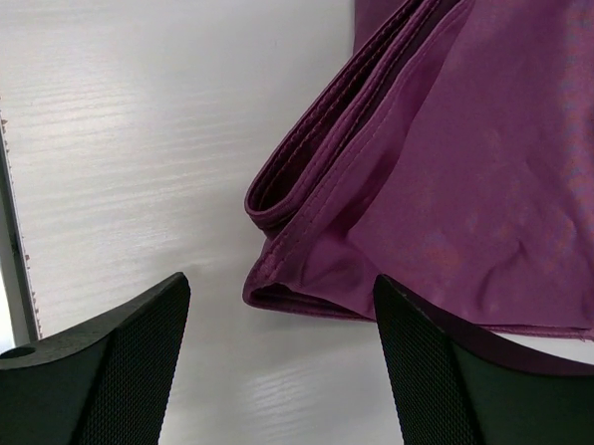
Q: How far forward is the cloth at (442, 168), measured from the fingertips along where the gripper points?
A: 7.0 centimeters.
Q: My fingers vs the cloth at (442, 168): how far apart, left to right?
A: Right by 8.1 centimeters.
